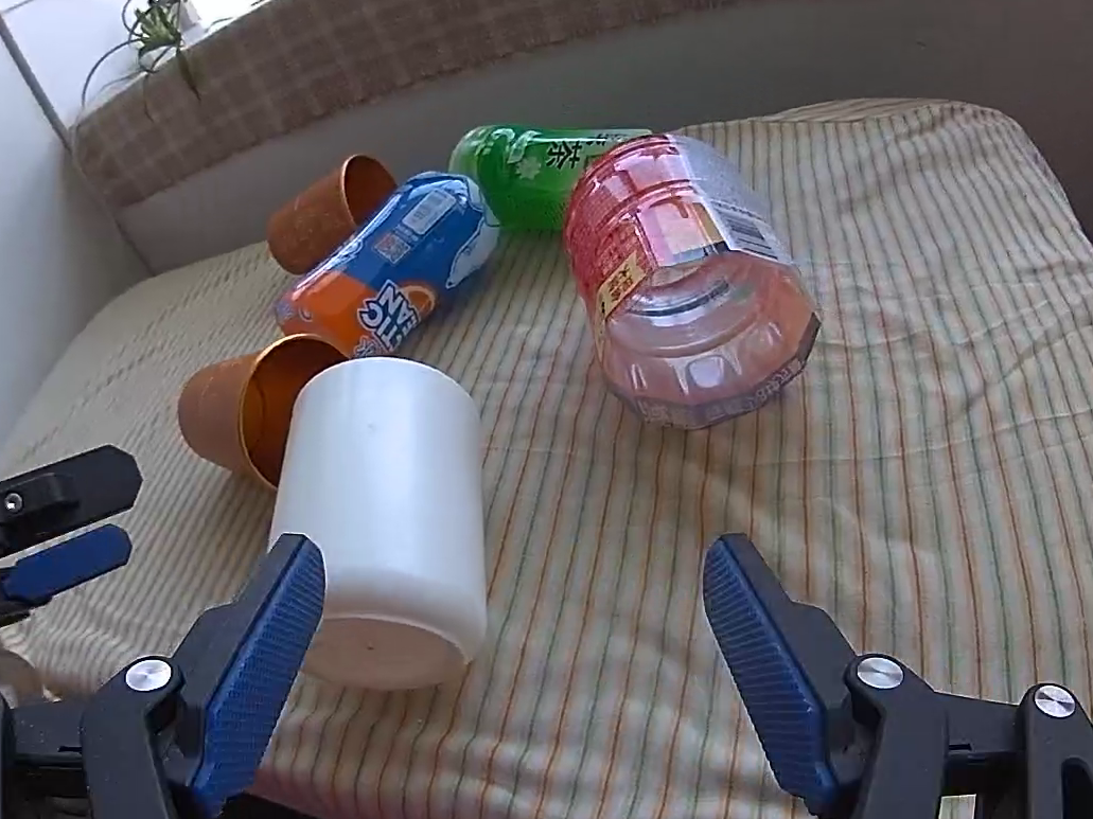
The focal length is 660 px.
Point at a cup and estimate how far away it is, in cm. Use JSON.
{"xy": [341, 200], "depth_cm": 39.0}
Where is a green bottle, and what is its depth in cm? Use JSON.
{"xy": [524, 172], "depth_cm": 34.3}
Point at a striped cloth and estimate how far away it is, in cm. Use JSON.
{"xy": [989, 473], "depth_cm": 17.5}
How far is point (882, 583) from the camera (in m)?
0.166
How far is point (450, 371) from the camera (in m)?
0.319
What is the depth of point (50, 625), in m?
0.281
